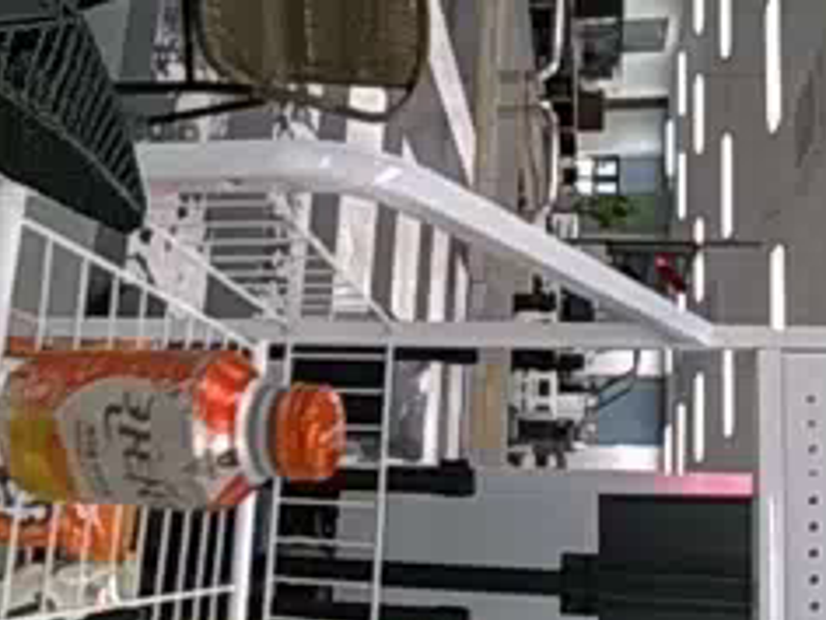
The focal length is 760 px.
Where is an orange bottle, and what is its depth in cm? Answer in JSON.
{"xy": [141, 429], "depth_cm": 28.4}
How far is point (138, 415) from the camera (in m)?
0.285
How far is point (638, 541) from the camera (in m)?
1.420
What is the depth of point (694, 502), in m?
1.420
